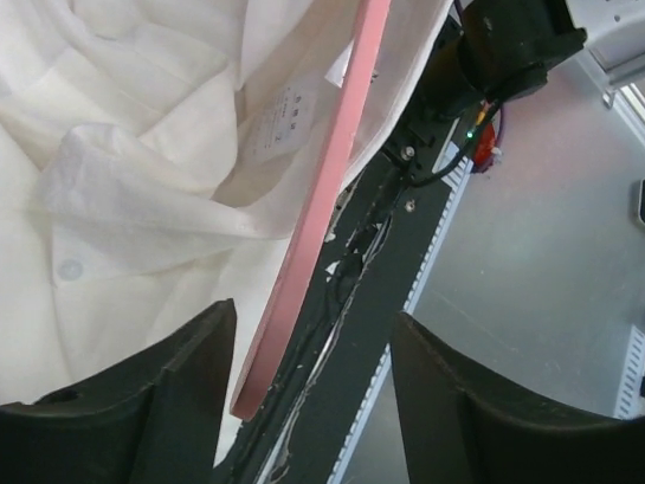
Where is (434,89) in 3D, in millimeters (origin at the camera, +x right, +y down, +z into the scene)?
(106, -144, 442)

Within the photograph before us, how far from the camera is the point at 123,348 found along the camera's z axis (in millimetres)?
245

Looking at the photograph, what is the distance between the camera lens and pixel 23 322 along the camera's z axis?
0.226 m

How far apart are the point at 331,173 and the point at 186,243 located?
140 millimetres

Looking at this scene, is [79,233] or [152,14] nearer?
[79,233]

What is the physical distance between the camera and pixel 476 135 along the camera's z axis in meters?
0.490

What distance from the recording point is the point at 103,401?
2.64 inches

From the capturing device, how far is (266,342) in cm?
12.6

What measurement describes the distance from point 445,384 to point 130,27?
289 mm

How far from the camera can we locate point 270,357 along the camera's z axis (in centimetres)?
12.6

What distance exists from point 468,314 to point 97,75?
14.92 inches

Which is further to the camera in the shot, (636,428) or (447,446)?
(447,446)

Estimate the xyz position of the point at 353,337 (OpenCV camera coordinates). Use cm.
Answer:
(2.6, 8.1, 38.9)

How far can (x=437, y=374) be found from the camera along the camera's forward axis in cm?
9.0

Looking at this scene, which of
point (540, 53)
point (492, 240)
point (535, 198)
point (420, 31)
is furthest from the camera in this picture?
point (535, 198)

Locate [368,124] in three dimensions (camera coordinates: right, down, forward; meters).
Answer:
(0.022, -0.056, 0.222)

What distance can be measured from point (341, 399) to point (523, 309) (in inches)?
9.97

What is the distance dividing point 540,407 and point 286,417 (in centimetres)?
30.2

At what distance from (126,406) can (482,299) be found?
0.456m

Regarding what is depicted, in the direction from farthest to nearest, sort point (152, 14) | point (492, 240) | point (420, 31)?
point (492, 240), point (152, 14), point (420, 31)

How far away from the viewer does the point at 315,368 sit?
36.6 cm

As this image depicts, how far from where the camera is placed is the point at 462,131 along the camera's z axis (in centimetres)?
49.9

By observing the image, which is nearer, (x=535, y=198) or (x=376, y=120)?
(x=376, y=120)
